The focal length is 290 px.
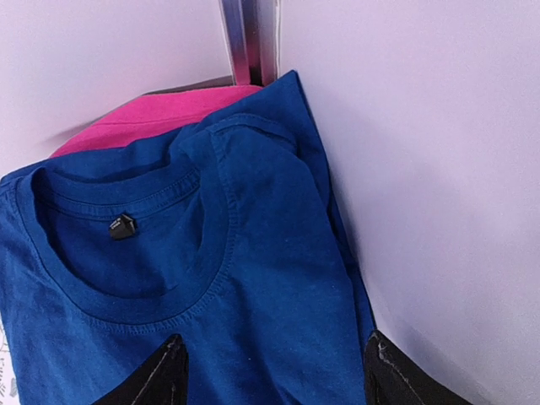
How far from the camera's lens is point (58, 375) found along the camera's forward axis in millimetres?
125

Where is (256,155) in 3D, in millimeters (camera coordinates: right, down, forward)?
(-8, -24, 153)

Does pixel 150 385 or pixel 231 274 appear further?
pixel 231 274

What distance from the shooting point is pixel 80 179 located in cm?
17.0

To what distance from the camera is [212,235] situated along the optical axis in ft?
0.528

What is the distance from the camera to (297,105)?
0.506ft

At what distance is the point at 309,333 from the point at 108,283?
0.125 m

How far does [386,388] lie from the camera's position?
0.234 ft

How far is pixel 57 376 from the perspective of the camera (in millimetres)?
125

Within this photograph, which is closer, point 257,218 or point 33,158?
point 257,218

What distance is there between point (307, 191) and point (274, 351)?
0.090 meters

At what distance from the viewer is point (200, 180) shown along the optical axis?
17.2 cm

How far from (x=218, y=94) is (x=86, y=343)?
19.0 cm

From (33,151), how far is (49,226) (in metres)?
0.110

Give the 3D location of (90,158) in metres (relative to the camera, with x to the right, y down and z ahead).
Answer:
(-0.125, -0.030, 0.171)

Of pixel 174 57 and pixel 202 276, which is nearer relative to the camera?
pixel 202 276

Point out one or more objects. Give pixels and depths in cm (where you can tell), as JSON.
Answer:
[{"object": "royal-blue shirt", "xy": [211, 278], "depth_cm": 15.9}, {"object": "red-pink garment", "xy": [160, 118], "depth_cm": 19.8}, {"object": "side wall", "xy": [439, 169]}]

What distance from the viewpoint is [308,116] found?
15.2 cm
